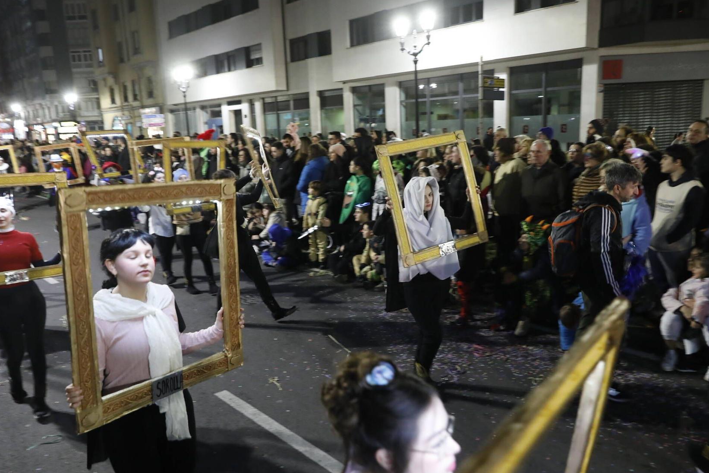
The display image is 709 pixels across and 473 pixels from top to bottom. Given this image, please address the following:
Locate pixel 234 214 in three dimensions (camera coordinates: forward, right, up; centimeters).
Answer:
(312, -63, 12)

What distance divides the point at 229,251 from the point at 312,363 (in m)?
3.17

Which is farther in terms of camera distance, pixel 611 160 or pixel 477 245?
pixel 477 245

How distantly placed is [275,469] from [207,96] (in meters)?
35.3

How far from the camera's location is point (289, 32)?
30.2 metres

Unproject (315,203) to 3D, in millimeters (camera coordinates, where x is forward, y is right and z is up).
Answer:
(9473, -626, 528)

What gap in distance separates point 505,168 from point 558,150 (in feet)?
4.47

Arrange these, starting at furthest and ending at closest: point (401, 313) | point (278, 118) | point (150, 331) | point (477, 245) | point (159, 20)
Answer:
point (159, 20) → point (278, 118) → point (401, 313) → point (477, 245) → point (150, 331)

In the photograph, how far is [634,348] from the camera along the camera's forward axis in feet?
19.9

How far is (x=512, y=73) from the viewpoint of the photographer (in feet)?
64.9

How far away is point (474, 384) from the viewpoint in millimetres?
5396

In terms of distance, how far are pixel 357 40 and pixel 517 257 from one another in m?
20.5

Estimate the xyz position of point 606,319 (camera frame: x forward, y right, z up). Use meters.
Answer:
(1.55, 0.66, -0.22)

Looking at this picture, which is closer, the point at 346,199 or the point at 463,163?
the point at 463,163

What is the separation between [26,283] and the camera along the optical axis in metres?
5.15

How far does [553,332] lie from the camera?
21.7ft

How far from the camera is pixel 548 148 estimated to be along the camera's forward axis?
7.11 metres

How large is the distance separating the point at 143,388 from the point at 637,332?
5.46 metres

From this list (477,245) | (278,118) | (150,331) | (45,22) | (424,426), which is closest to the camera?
(424,426)

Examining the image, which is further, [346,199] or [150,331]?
[346,199]

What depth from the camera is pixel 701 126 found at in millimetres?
7065

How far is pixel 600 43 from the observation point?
56.7ft

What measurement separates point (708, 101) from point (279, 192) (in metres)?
13.1
